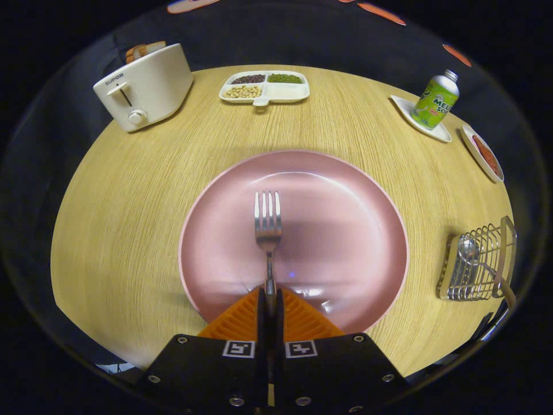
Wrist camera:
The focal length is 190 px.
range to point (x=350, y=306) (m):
0.143
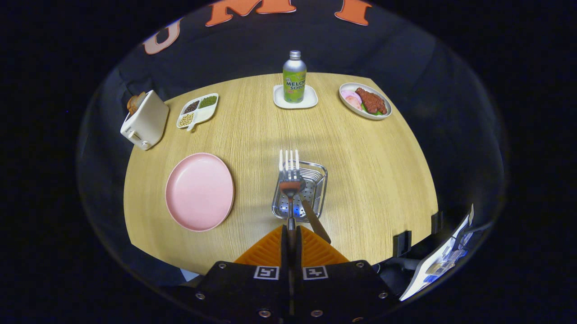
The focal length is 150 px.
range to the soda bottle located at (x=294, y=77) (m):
0.307
